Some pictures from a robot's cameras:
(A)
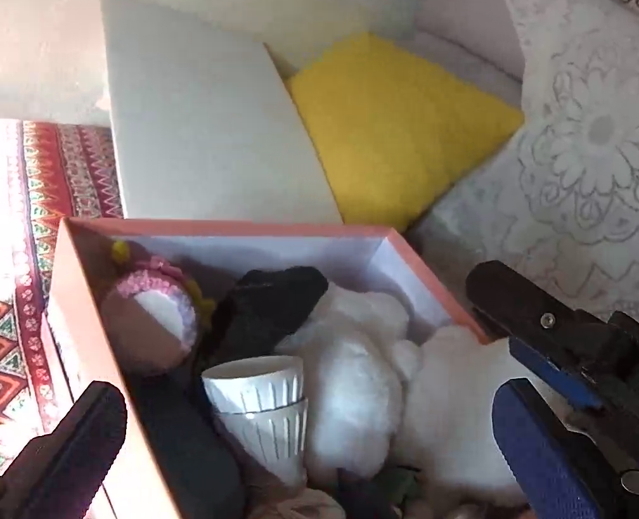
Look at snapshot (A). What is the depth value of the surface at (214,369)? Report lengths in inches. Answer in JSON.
{"answer_in": 9.1}
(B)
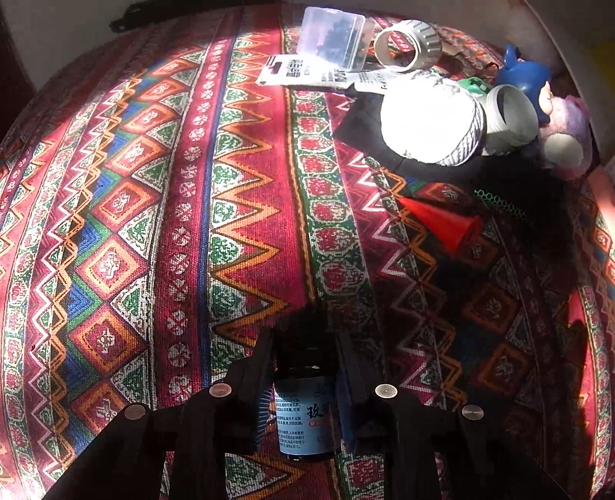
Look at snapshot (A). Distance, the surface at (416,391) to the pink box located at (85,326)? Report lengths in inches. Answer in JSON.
{"answer_in": 9.8}
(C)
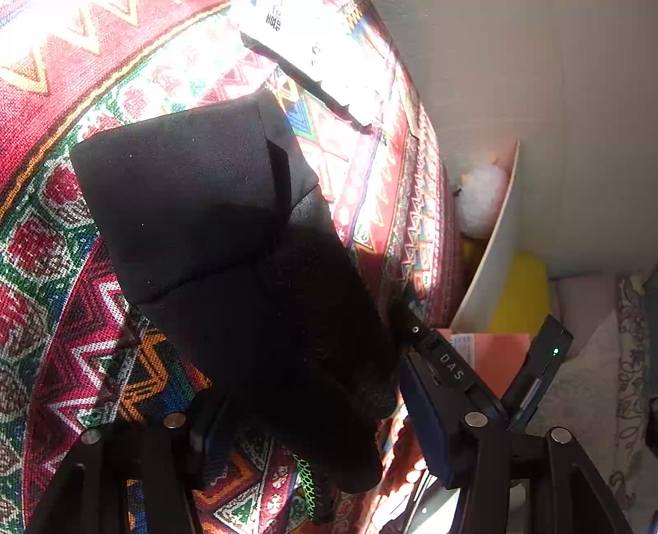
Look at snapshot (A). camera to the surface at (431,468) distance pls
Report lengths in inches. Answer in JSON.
{"answer_in": 10.9}
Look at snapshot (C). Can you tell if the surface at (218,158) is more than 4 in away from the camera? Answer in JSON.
{"answer": false}
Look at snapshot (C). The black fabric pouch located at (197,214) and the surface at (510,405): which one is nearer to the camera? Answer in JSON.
{"answer": "black fabric pouch located at (197,214)"}
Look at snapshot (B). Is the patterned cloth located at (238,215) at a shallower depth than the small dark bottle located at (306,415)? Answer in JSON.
{"answer": false}
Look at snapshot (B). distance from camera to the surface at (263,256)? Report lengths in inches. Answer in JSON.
{"answer_in": 4.9}
